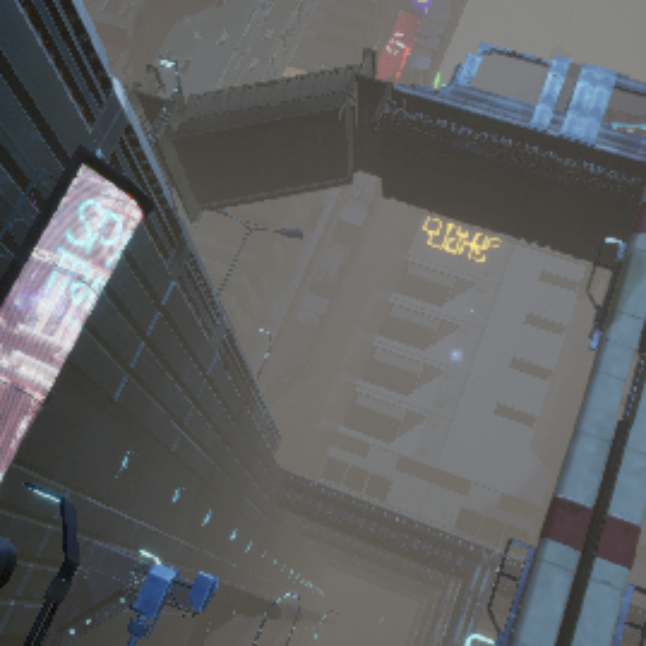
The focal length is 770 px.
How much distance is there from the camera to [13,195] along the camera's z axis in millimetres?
13018

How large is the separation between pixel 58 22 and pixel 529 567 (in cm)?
1565

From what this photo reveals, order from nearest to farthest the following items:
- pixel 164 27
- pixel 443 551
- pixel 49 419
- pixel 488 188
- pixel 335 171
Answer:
pixel 49 419
pixel 488 188
pixel 335 171
pixel 443 551
pixel 164 27

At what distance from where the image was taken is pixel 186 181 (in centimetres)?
2780

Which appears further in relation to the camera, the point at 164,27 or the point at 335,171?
the point at 164,27

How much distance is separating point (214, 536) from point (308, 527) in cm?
2512

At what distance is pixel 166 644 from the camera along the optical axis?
33.6 meters

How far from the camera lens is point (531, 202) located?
2591 centimetres

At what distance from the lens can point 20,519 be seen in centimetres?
1684

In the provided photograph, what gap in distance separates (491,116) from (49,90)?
1506cm

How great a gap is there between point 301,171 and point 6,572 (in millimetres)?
21490

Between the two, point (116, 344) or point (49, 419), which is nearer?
point (49, 419)

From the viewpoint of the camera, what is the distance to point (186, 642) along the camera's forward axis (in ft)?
121

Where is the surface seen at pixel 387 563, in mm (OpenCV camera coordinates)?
(5034, 18610, 58543)

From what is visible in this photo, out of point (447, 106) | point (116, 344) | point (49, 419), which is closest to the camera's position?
point (49, 419)

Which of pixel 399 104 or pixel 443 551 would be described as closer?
pixel 399 104

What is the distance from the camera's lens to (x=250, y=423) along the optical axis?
34.0m

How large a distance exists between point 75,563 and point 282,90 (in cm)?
2043

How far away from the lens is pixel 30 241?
1317 cm

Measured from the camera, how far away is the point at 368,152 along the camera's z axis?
2875 cm

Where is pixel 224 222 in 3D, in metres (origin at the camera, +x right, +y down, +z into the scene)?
(-10.08, -10.24, 79.76)

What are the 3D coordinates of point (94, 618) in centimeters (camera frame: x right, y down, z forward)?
(-605, 787, 2024)

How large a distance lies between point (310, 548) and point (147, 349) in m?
57.5
